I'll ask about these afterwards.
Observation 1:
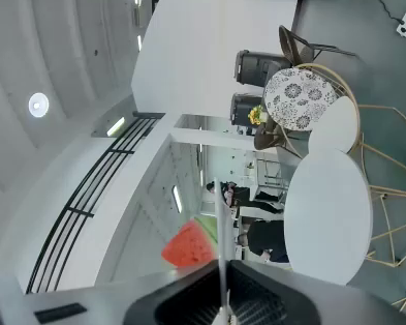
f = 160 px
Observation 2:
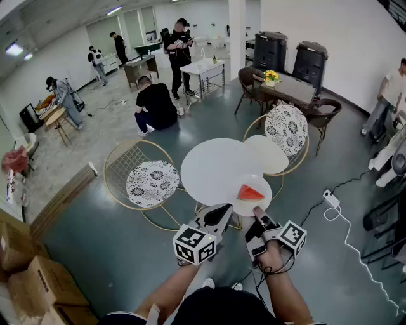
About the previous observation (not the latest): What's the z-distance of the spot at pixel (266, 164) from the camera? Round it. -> 262 cm.
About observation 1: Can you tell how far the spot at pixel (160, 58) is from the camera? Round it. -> 301 cm or so.
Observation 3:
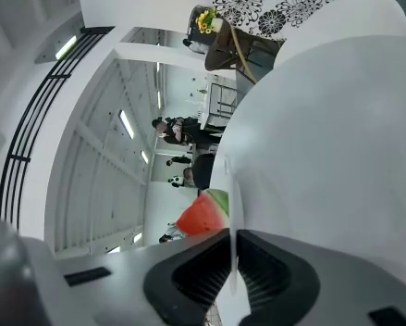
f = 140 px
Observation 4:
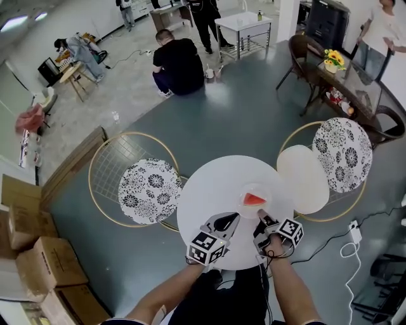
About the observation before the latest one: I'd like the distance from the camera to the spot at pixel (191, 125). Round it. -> Roughly 244 cm from the viewpoint.
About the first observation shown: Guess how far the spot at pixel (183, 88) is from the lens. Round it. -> Looks like 338 cm.
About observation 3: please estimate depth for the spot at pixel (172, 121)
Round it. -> Around 240 cm.
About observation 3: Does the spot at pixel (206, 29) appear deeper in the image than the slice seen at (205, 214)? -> yep
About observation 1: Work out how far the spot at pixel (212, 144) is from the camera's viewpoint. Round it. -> Looks like 325 cm.
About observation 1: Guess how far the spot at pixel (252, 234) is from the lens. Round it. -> Somewhere near 174 cm.
